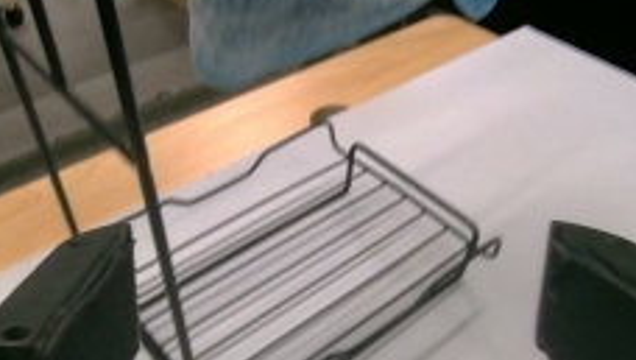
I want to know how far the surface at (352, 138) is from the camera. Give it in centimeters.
50.4 centimeters

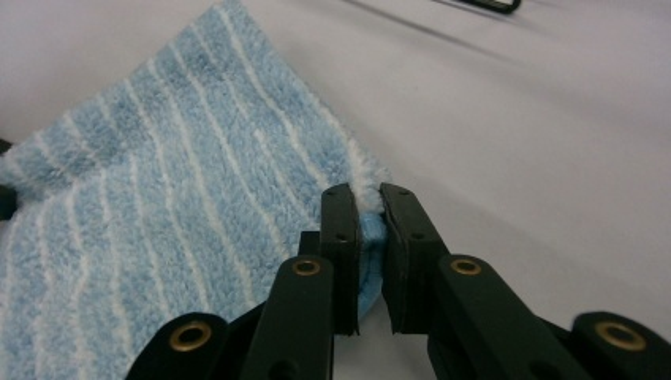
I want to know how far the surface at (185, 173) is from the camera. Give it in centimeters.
14.6 centimeters

